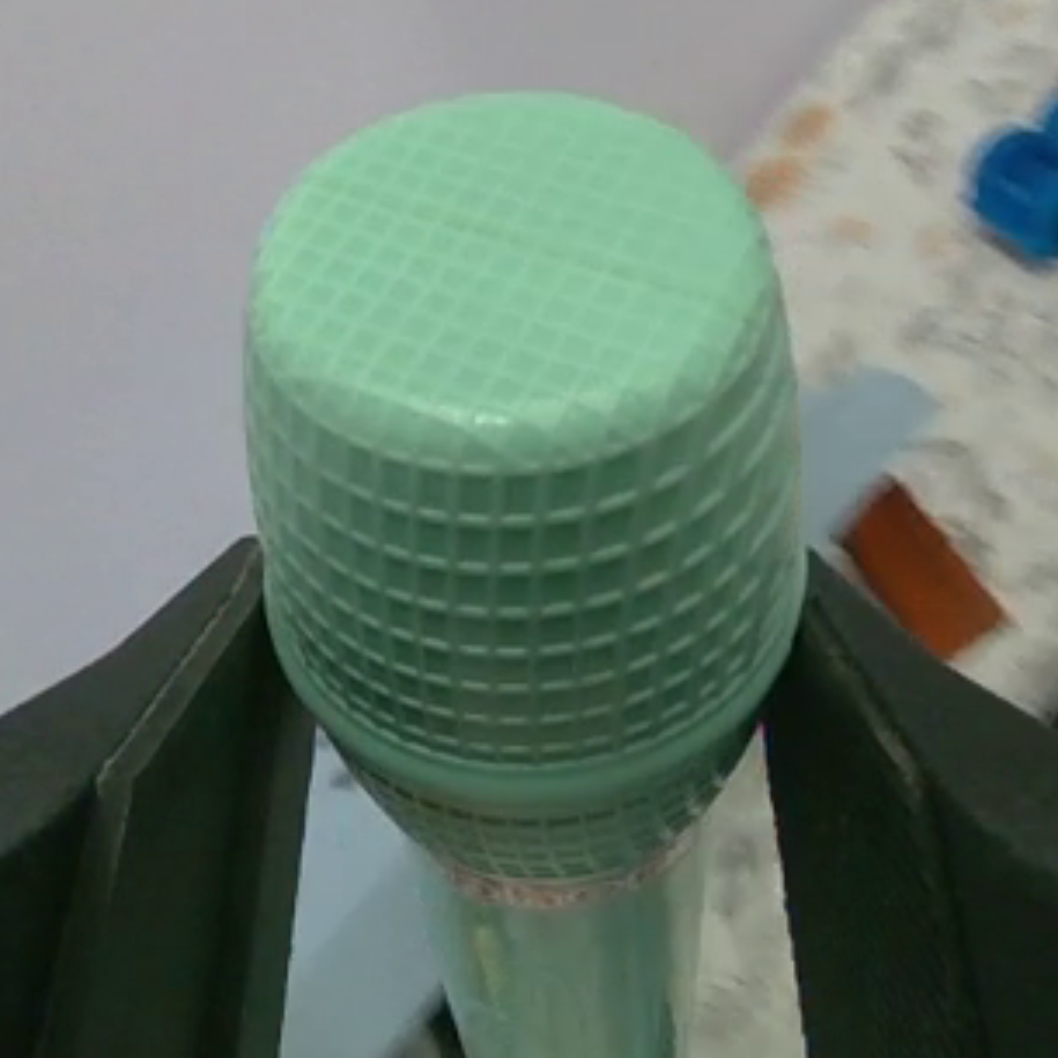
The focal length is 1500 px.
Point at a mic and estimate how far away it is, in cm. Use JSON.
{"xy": [515, 306], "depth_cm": 9.4}
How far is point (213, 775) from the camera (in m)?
0.100
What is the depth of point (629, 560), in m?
0.096
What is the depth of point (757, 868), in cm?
46.5
